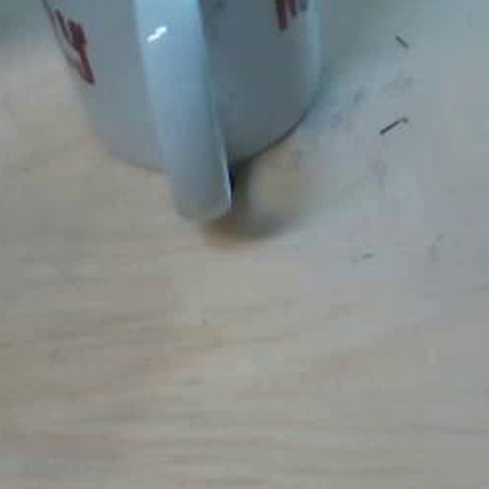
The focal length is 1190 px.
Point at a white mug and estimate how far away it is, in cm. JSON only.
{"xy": [184, 16], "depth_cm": 30.0}
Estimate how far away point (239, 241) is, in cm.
35.9
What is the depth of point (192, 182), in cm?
32.8
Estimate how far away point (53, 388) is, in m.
0.34
